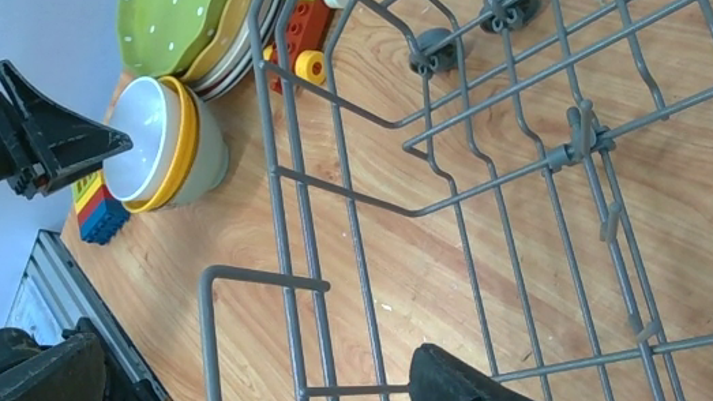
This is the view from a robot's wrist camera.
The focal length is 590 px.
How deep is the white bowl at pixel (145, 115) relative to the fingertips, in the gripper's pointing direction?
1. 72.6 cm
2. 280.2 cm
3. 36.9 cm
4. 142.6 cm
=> 3. 36.9 cm
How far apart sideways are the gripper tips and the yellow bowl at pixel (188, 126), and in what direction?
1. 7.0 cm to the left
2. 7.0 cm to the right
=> 1. 7.0 cm to the left
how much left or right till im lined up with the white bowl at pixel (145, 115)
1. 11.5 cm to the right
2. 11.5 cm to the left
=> 2. 11.5 cm to the left
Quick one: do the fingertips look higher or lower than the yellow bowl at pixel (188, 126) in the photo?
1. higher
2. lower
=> 2. lower
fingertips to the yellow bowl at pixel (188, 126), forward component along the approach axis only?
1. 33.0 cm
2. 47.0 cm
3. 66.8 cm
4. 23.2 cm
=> 1. 33.0 cm
